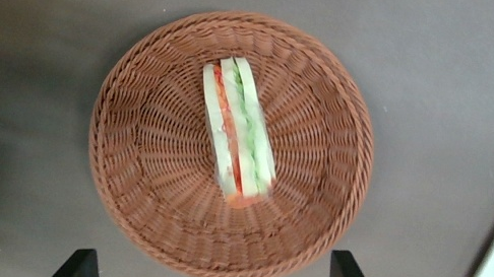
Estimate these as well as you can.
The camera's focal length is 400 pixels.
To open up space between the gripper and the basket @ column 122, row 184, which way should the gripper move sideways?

right

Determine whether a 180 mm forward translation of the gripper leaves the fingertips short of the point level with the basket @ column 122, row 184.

Yes

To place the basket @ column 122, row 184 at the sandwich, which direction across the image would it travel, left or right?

right

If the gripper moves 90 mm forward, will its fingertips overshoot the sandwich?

No

